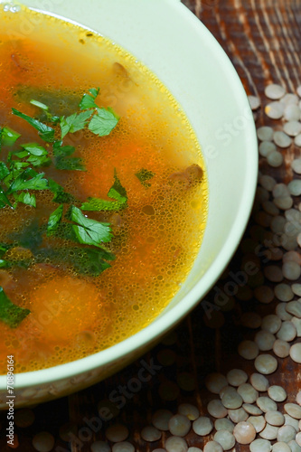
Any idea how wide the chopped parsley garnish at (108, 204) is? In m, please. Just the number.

0.012

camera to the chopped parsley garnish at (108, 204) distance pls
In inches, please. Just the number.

12.1

